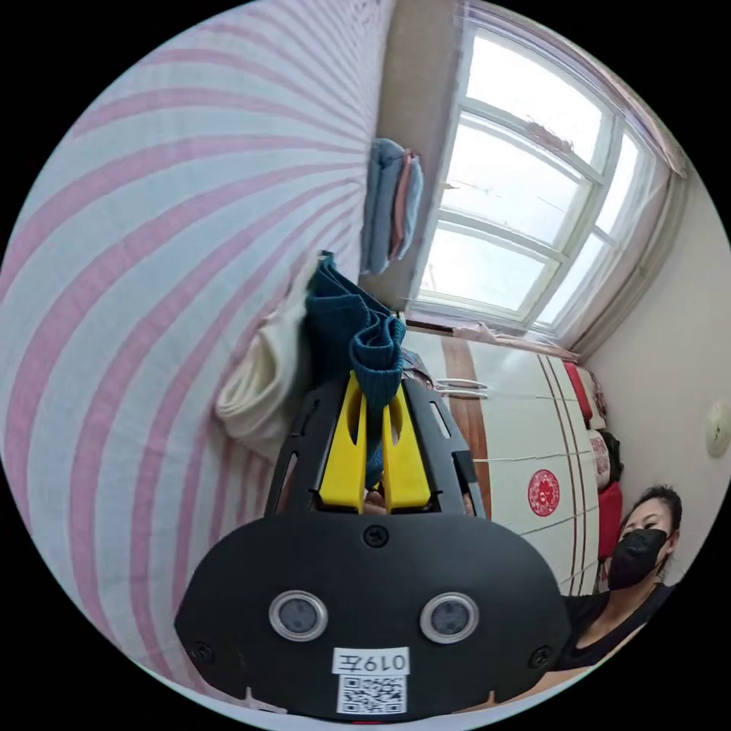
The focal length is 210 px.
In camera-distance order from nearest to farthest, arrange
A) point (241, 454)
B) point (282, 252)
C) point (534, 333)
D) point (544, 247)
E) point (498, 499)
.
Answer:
point (241, 454)
point (282, 252)
point (498, 499)
point (544, 247)
point (534, 333)

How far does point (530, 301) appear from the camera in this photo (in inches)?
78.43

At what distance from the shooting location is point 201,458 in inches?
5.25

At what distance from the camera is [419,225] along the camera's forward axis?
4.492 feet

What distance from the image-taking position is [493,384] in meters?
1.652

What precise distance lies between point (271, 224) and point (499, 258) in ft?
7.566

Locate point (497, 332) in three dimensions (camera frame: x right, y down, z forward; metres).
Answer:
(1.495, -0.435, 2.203)

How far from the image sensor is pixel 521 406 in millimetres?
1537

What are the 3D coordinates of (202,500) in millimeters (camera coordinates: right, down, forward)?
(-139, 109, 124)

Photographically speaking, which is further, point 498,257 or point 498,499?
point 498,257

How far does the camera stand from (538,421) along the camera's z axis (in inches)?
57.20

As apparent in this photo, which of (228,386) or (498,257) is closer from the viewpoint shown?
(228,386)

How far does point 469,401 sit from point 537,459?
74.1 centimetres

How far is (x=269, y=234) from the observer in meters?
0.203

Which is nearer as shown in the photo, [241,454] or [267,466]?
[241,454]

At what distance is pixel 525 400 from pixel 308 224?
2.012 m

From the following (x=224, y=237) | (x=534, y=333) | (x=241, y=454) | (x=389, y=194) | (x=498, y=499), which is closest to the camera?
(x=224, y=237)

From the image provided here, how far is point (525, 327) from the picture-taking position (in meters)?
2.159

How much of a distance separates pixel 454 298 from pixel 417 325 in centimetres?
57.6

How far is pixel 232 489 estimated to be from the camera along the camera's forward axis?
170 mm

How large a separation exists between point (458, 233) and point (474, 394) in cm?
142.3

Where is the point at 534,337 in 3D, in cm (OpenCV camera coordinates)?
(204.2, -39.5, 214.6)

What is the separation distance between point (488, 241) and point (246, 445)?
7.527 feet
